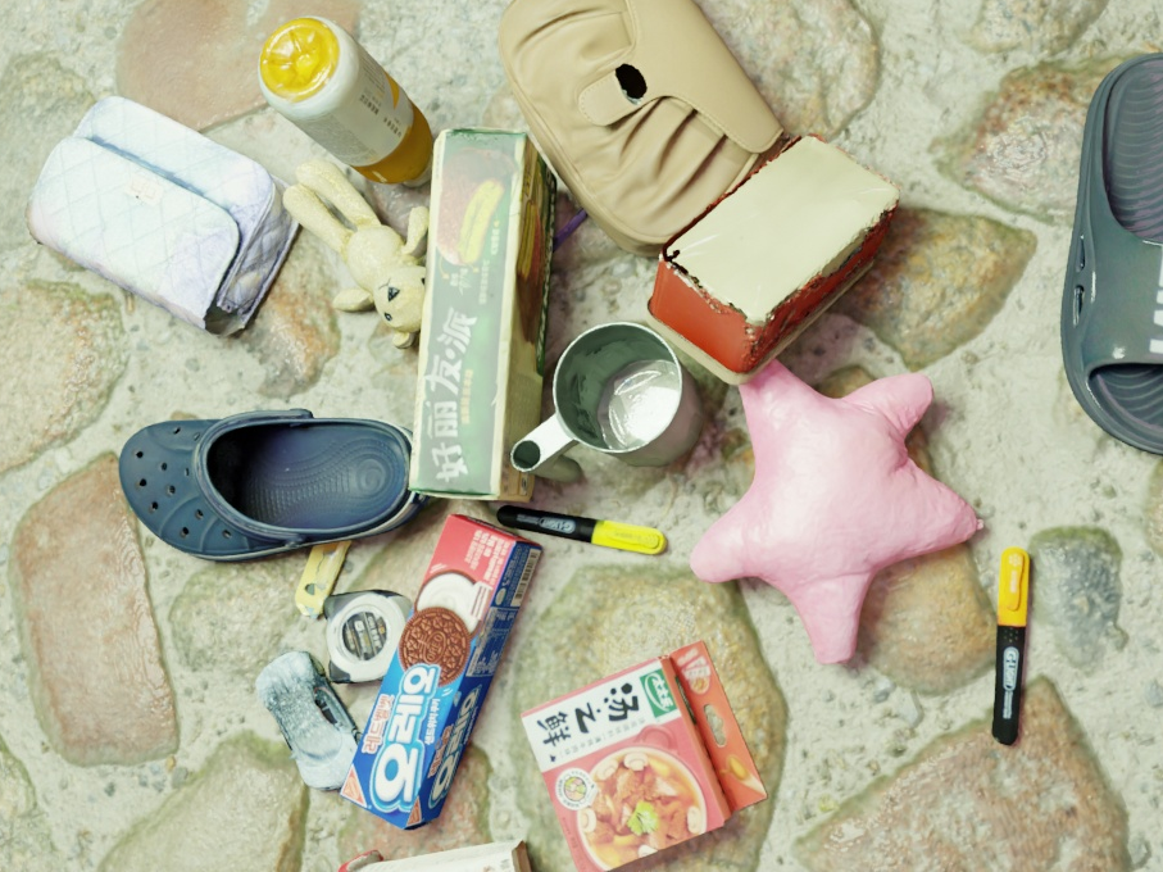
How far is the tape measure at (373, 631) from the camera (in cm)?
83.4
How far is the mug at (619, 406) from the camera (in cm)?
78.2
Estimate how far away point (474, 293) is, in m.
0.765
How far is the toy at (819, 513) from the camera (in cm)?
75.3
